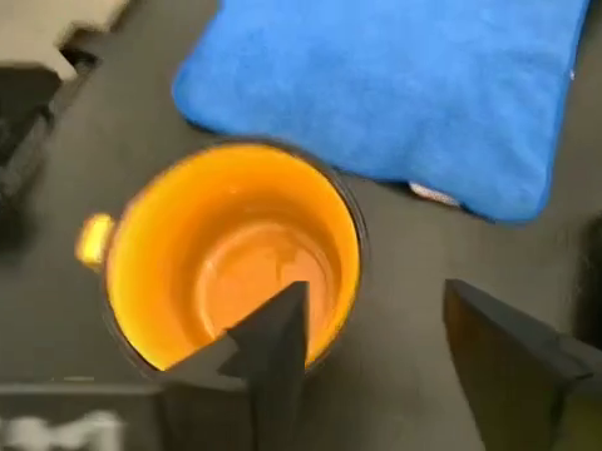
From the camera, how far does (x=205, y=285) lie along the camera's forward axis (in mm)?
246

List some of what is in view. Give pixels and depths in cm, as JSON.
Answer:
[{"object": "orange-brown mug", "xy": [235, 256], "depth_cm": 25.1}]

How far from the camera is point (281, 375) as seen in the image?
0.07 m

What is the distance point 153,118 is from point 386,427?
257mm

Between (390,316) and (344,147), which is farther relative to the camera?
(344,147)

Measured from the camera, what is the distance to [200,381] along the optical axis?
2.28 inches

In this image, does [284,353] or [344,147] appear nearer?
[284,353]

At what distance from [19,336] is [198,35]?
0.794 feet

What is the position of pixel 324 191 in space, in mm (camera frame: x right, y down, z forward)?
(10, -15, 173)

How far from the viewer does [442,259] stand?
25.2cm

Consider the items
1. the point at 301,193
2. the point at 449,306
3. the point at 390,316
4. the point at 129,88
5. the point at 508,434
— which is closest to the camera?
the point at 508,434

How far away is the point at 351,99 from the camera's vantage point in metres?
0.29

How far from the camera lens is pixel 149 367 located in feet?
0.50

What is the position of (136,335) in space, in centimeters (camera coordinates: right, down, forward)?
(-6.3, 4.2, 16.1)

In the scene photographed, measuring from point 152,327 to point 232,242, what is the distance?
8.4cm

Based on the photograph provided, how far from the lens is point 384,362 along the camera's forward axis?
23.5 centimetres

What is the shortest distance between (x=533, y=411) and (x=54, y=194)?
1.001 feet

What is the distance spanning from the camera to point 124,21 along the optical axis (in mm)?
332
